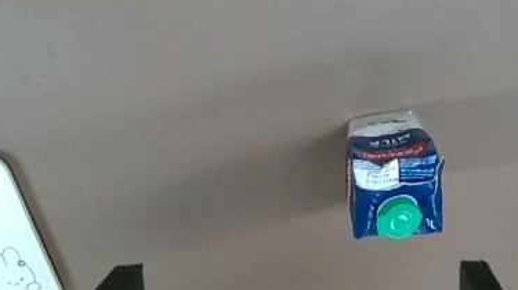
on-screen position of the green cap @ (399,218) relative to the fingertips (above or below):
above
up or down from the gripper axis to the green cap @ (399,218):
down
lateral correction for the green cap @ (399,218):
right
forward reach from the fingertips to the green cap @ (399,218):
0.230 metres
